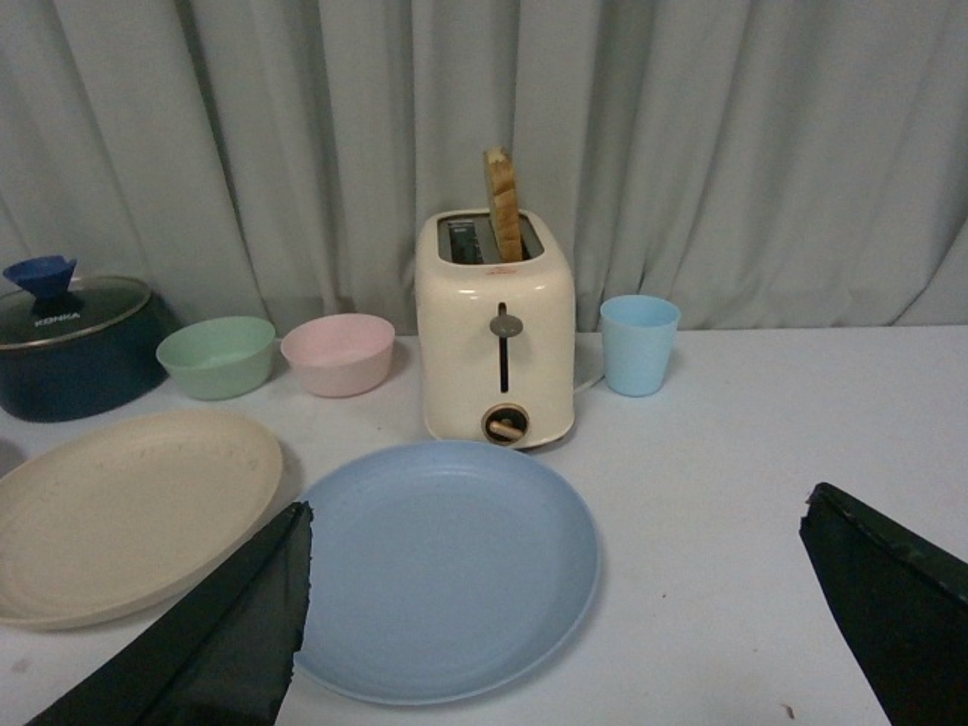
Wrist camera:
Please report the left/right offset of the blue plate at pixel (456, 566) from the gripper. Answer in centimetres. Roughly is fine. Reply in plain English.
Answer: 3 centimeters to the left to line up with the blue plate.
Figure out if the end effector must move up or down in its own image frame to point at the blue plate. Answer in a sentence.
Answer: Go down.
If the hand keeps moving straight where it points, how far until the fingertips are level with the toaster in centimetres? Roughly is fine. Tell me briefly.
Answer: About 34 centimeters.
